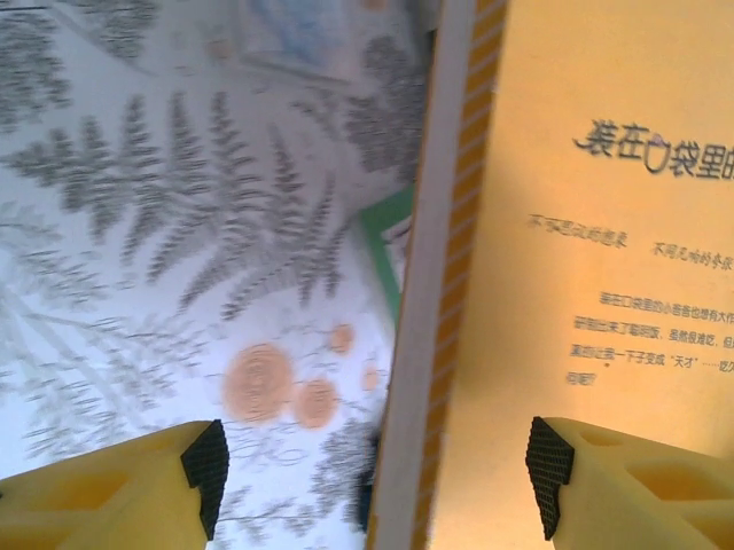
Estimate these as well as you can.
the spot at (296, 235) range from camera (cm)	23.8
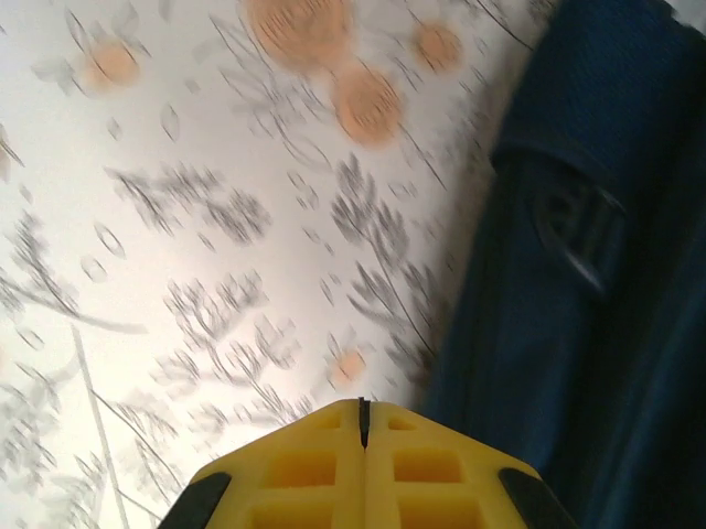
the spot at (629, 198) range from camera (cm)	16.2
